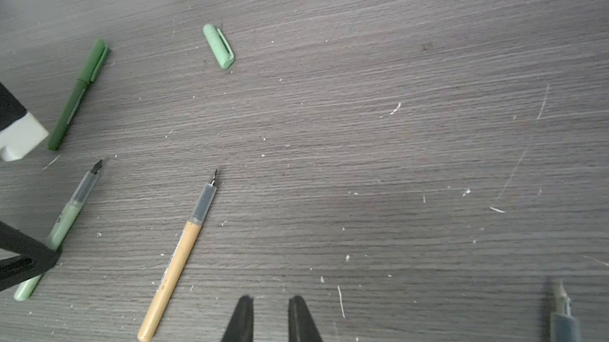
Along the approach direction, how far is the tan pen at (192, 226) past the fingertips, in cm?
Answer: I'd say 10.3 centimeters.
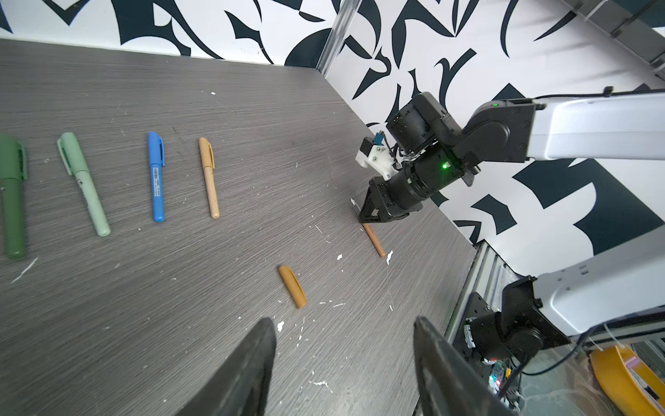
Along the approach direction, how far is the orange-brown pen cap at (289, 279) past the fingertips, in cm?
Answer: I'd say 17.7 centimeters.
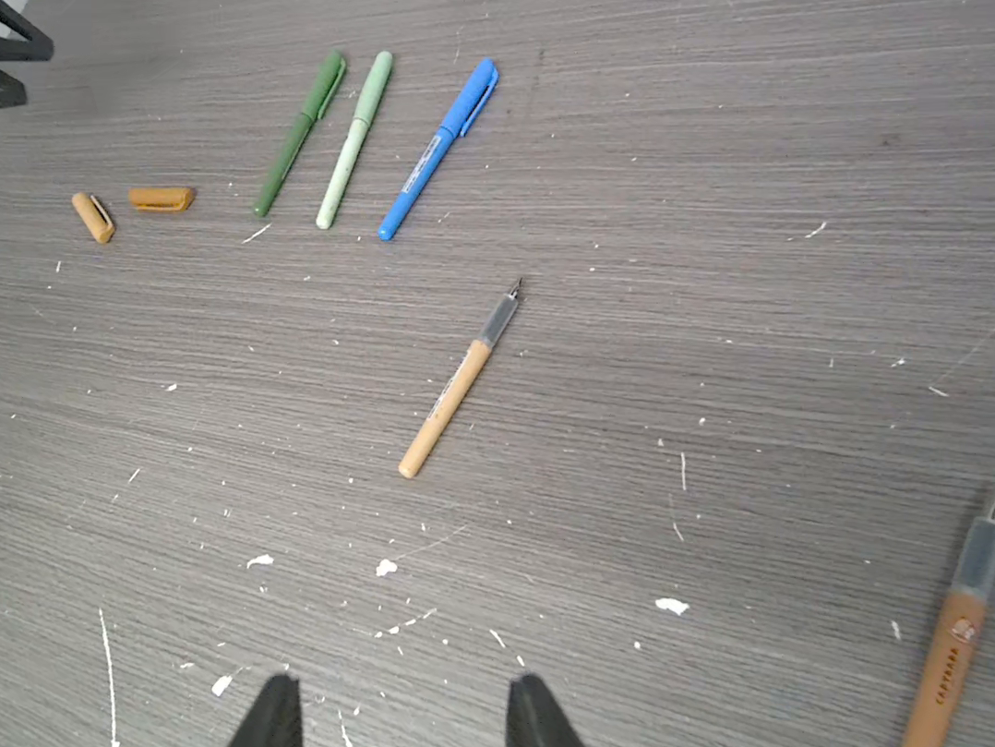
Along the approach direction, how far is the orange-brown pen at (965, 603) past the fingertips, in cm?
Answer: I'd say 10.5 centimeters.
